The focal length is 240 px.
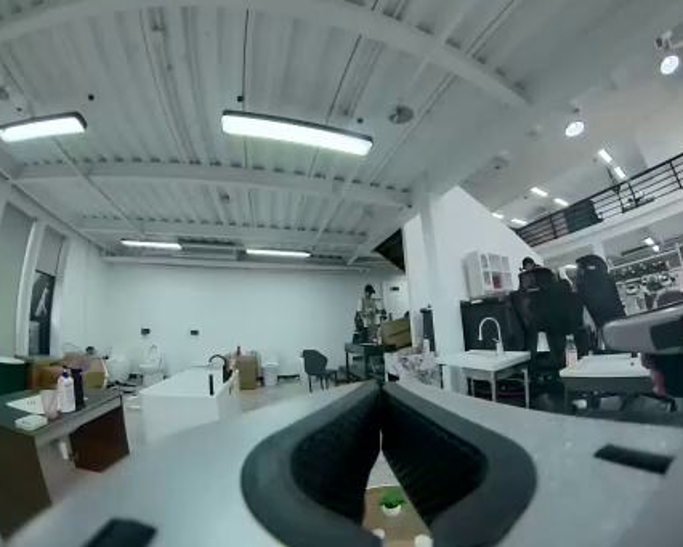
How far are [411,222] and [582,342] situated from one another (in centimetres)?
274.3

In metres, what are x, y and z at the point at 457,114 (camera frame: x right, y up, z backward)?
(0.983, 1.400, -1.718)

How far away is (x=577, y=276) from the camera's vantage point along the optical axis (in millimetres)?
1287

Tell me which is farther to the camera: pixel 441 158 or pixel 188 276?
pixel 188 276

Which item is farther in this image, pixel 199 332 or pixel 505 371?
pixel 199 332

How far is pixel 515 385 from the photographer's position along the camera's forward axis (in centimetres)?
175.6

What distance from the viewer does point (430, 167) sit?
2515 mm

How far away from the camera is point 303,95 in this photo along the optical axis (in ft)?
5.312

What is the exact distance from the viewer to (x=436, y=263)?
2.451 meters

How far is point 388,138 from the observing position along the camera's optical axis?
6.863 ft

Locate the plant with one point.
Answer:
(390, 502)

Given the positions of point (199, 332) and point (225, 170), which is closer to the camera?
point (225, 170)

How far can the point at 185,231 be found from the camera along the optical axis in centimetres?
364.6

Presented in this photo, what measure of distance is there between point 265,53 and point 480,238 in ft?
13.393

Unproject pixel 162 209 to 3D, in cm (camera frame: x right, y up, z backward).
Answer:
(-269.6, 92.6, -320.2)

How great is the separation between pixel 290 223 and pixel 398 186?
6.247 ft

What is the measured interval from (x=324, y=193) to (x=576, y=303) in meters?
2.671

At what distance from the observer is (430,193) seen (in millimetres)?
2613
